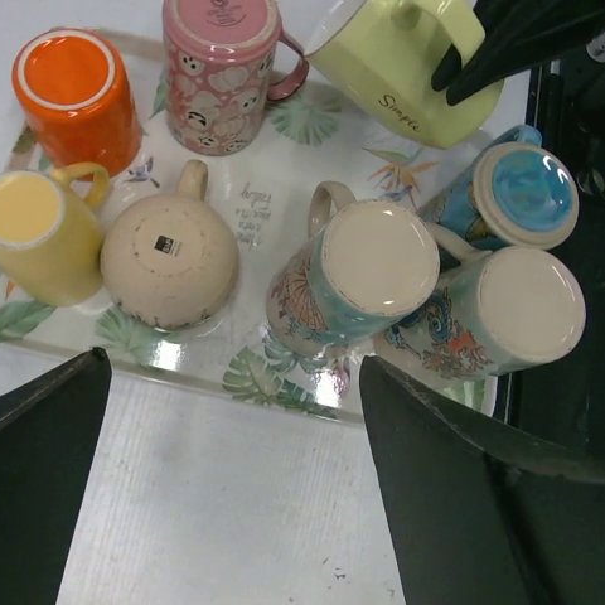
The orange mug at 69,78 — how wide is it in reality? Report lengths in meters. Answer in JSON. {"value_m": 0.079}
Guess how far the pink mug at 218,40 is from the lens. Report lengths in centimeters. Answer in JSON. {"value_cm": 34.0}
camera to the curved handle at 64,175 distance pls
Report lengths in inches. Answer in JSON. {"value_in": 13.3}
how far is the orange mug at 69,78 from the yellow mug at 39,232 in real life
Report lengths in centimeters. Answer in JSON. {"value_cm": 13.0}
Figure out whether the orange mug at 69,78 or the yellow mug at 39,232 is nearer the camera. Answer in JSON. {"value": "yellow mug"}
